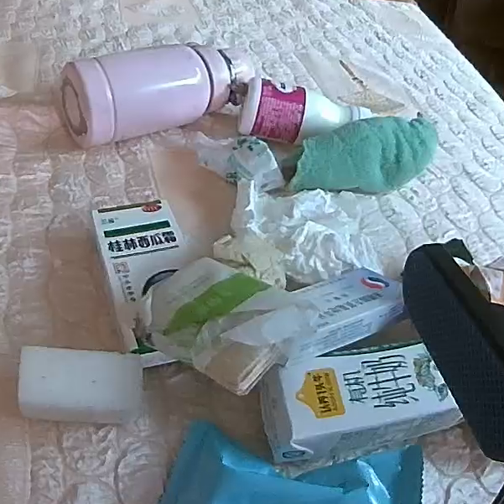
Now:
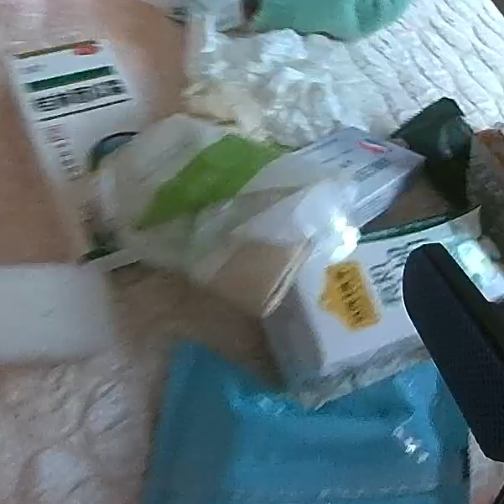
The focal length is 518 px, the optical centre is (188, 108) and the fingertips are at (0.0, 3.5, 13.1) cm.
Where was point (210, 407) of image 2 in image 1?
[208, 463]
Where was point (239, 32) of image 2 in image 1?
[280, 192]
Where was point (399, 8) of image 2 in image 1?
[423, 162]
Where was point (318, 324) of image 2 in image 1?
[292, 410]
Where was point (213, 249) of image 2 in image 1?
[207, 348]
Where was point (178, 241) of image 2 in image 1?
[186, 343]
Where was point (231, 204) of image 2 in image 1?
[224, 319]
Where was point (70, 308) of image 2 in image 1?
[111, 380]
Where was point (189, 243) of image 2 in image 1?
[193, 344]
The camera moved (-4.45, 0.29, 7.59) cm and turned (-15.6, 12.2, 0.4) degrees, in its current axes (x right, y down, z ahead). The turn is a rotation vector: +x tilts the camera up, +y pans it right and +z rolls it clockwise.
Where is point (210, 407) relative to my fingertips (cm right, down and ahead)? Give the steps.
Same point in image 1: (208, 463)
Lens distortion: too large to triangulate
Estimated depth ≈ 15.8 cm
Right of the camera ≈ 0.8 cm
Down from the camera ≈ 10.4 cm
Offset = (right, down, depth) − fingertips = (0.8, 10.4, 15.8) − (0.0, 3.5, 13.1) = (0.8, 6.9, 2.7) cm
Between the fingers? no
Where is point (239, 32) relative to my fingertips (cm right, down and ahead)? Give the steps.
Same point in image 1: (280, 192)
Lens distortion: small
Without the rotation = (280, 192) rotated by (15.6, -12.2, -0.4) degrees = (168, 49)
Shift in x = 168 − 239 = -71 px
Pixels from centre = 168 − 188 = -20 px
Depth = (focal length × move right − pixels from centre × move ahead) / shift = (518 × (-4.45) − (-20) × 7.59) / (-71) = (-2305.1 − (-151.8)) / (-71) = -2153.3 / (-71) = 30.3 cm
Right of the camera = (x − centre x) × depth / focal length = (239 − 188) × 30.3 / 518 = 3.0 cm
Down from the camera = (y − centre y) × depth / focal length = (32 − 108) × 30.3 / 518 = -4.4 cm
Offset = (right, down, depth) − fingertips = (3.0, -4.4, 30.3) − (0.0, 3.5, 13.1) = (3.0, -7.9, 17.2) cm
Between the fingers? no
